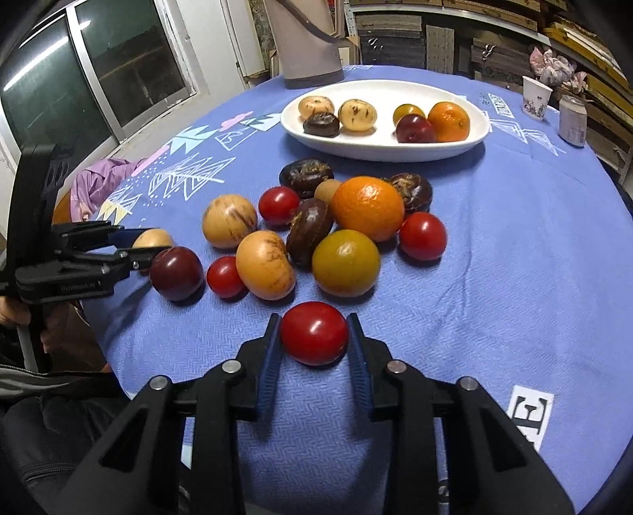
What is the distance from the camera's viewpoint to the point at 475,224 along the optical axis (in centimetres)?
15.2

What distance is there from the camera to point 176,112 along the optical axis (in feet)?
3.420

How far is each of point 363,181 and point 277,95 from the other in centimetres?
50.1

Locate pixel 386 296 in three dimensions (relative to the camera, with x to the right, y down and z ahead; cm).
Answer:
(4.3, 2.1, 13.6)

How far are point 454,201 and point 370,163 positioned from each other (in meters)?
0.089

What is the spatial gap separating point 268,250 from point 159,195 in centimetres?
25.2

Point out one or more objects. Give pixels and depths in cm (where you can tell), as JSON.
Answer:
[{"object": "yellow-green fruit", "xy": [345, 264], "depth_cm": 12.0}, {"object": "white oval dish", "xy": [481, 133], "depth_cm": 18.0}, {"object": "small jar", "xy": [573, 122]}, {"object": "paper cup", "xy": [536, 98]}, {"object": "red tomato", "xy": [315, 333], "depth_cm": 10.3}, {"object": "purple cloth", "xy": [103, 180]}]

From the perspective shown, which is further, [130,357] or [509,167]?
[509,167]

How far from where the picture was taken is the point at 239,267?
0.435ft

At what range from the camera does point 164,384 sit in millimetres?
62

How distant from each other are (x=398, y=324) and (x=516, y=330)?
7.7cm

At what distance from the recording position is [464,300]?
12.2 cm

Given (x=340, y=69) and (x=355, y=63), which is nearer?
(x=340, y=69)

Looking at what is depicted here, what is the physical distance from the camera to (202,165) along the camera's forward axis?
0.981ft

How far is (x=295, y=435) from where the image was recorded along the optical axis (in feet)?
0.314

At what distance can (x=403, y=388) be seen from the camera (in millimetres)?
65

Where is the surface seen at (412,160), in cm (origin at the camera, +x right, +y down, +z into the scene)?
(8.7, -8.7, 18.6)
